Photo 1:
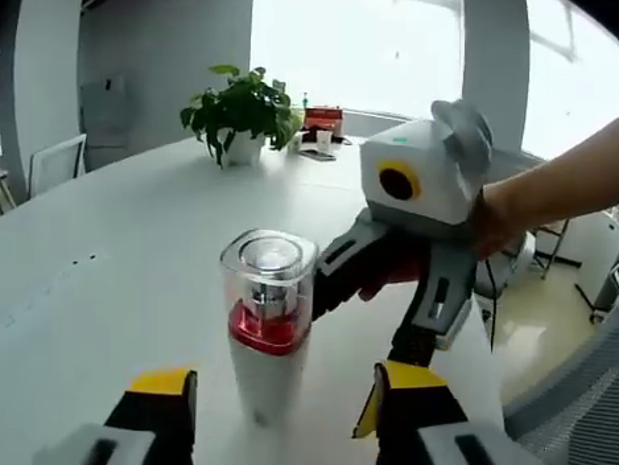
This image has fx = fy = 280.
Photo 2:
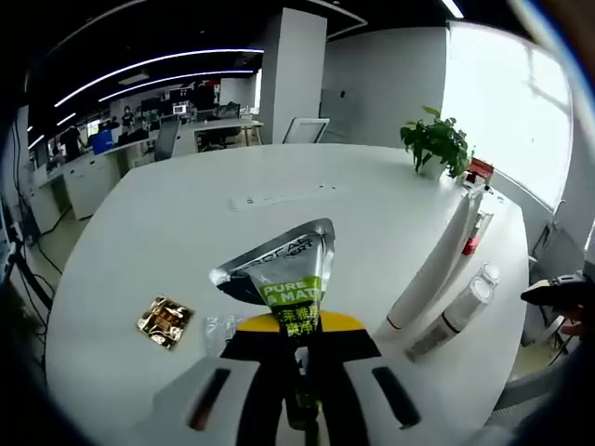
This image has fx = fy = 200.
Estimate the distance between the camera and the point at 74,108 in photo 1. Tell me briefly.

Roughly 178.3cm.

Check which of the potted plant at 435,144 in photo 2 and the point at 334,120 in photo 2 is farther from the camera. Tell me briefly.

Looks like the point at 334,120 in photo 2.

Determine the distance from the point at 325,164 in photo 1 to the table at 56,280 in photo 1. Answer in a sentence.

The distance is about 87.6cm.

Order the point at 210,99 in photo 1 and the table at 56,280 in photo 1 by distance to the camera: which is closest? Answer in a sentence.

Pretty sure it's the table at 56,280 in photo 1.

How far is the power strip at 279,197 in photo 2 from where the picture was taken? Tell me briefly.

Maybe 46.1cm.

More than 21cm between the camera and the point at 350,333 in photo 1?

yes

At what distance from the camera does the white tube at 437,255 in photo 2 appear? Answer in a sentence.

It's about 11.7cm away.

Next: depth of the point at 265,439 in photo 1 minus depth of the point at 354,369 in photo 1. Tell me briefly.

Estimated -7.3cm.

